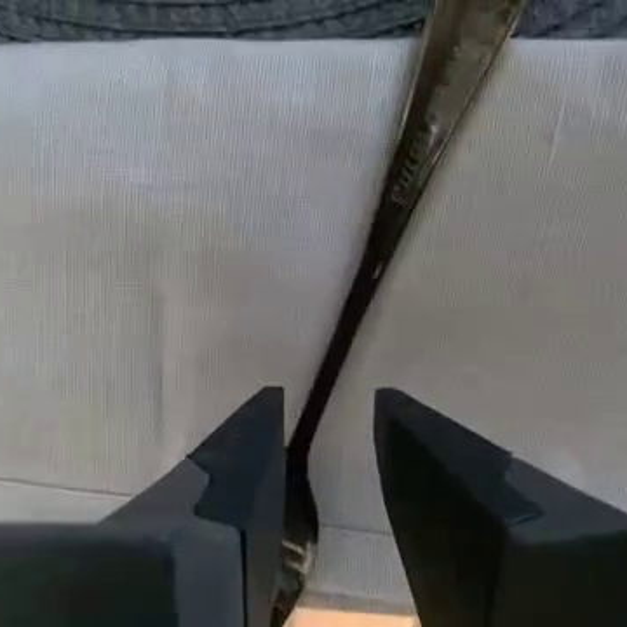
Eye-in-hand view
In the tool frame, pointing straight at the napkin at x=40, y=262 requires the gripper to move up.
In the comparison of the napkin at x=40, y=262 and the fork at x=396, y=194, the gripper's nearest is the fork.
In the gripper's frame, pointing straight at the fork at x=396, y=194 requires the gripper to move up.
